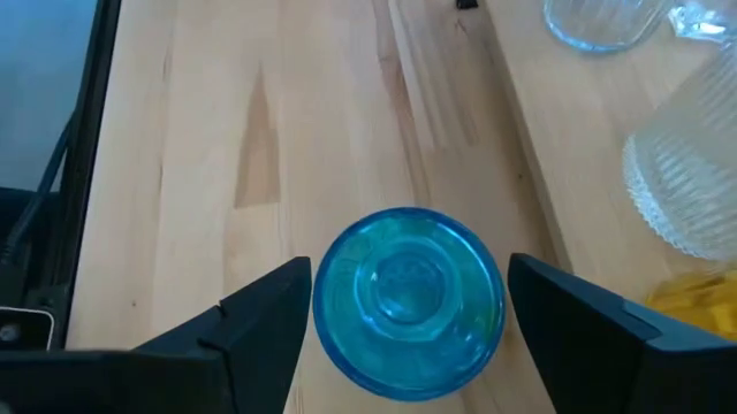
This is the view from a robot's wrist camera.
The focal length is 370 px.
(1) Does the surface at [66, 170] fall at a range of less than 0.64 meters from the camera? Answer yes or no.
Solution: Yes.
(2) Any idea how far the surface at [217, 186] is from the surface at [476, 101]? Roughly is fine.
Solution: 0.18 meters.
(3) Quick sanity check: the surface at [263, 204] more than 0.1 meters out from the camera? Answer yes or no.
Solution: Yes.
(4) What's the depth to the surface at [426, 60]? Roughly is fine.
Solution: 0.27 meters.
